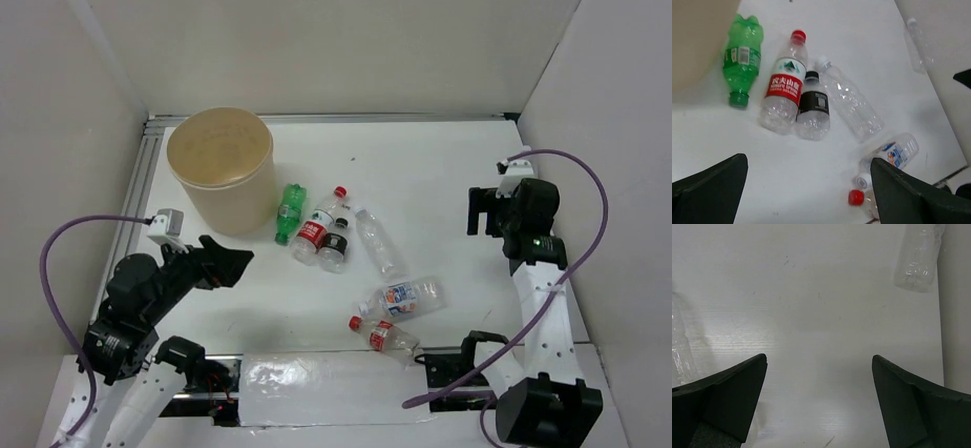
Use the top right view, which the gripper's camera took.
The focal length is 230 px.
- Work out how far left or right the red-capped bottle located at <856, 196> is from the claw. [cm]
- Right by 8.1 cm
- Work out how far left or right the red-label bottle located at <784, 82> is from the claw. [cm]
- Left by 5.2 cm
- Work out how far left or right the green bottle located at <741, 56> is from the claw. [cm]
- Left by 11.7 cm
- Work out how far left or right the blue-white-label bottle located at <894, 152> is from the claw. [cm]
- Right by 16.7 cm
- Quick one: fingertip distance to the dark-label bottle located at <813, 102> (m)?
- 0.278 m
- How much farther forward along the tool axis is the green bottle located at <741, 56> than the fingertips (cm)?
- 24.8 cm
